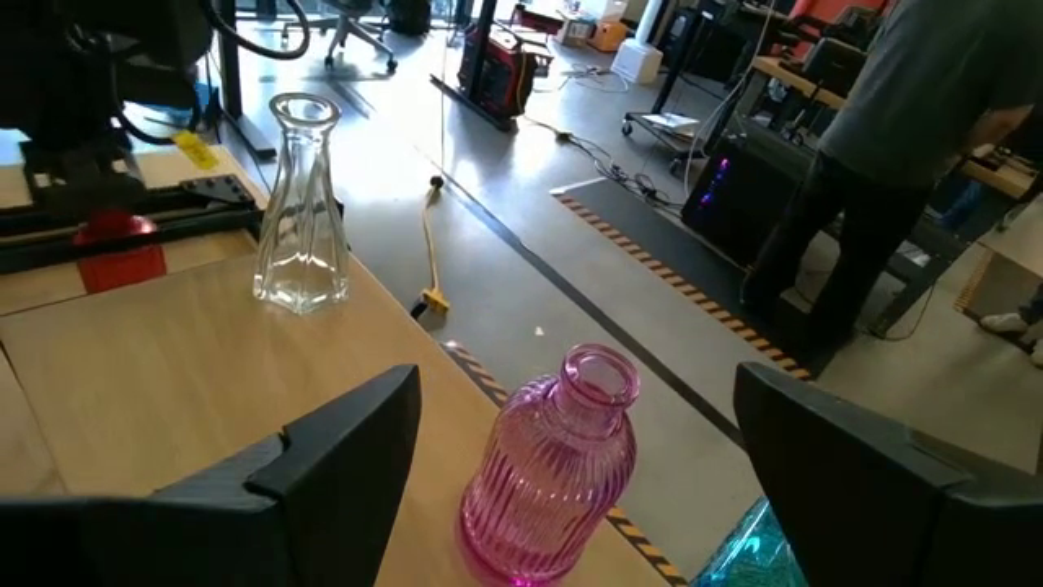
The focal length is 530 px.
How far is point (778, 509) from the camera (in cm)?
9.1
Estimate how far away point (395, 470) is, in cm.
8.9
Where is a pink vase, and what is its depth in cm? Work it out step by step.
Position in the image: (553, 467)
Edge pixels: (489, 440), (619, 497)
Apparent size = sqrt((619 - 489)^2 + (497 - 440)^2) = 142 px
Real size ≈ 5.7 cm
Distance = focal length * real size / apparent size = 530 * 5.7 / 142 = 21.3 cm
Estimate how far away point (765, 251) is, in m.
2.231
